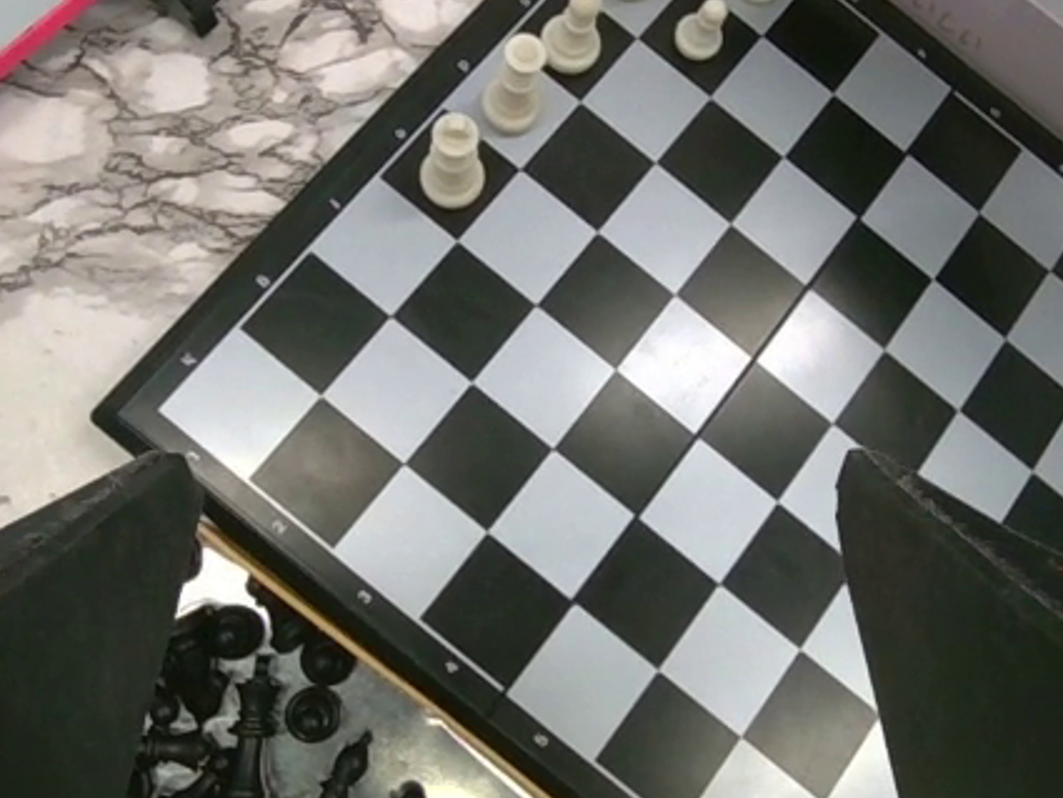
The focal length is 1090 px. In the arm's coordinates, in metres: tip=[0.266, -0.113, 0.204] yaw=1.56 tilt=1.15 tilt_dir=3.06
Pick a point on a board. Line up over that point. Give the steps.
Board: at (513, 406)
Where the gripper would land: (437, 565)
Gap right in the picture ≈ 0.021 m
Gap up in the picture ≈ 0.047 m
Picture right, in the arm's axes = (cos(yaw), sin(yaw)) = (cos(1.56), sin(1.56)) = (0.011, 1.000)
Picture up, in the arm's axes = (-sin(yaw), cos(yaw)) = (-1.000, 0.011)
Move = gap right × picture right + gap up × picture up = 0.021 × (0.011, 1.000) + 0.047 × (-1.000, 0.011) = (-0.047, 0.022) m
Goal = tip + move = (0.266, -0.113) + (-0.047, 0.022) = (0.219, -0.091) m
Distance to move = √((-0.047)² + 0.022²) = 0.052 m
Lined up before the move (within 0.02 m)? 0.052 ≥ 0.02, so no
